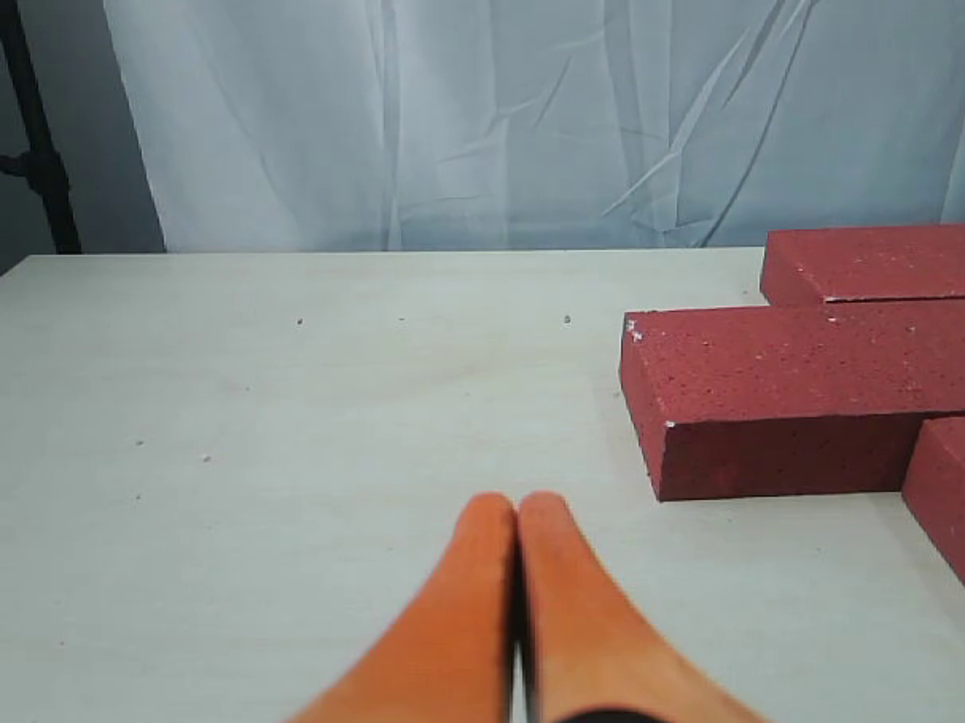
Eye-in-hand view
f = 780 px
Q1. if the hand moves 7 inches straight ahead, does it still fall short of the brick at <795, 398>
Format: JSON
A1. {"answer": true}

Q2. In this picture, the brick at <795, 398> is left of the gripper or right? Format: JSON
A2. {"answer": "right"}

